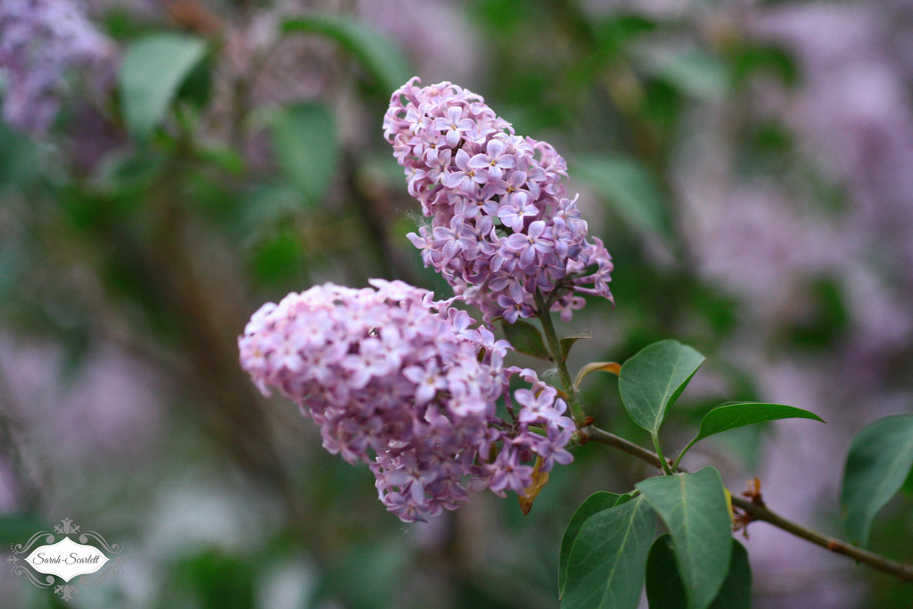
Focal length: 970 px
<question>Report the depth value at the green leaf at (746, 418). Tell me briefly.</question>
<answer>It's 0.351m away.</answer>
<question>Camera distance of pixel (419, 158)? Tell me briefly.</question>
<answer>Roughly 0.350m from the viewpoint.</answer>
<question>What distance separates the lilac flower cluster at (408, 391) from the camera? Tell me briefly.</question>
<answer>Somewhere near 0.319m.</answer>
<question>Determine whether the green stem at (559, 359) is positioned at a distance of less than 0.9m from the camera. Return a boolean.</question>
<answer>True</answer>
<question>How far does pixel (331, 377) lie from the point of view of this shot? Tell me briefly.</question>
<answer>It's about 0.315m away.</answer>
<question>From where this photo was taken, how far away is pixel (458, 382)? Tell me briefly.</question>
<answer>The depth is 0.320m.</answer>
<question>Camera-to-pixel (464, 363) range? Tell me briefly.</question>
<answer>Looks like 0.326m.</answer>
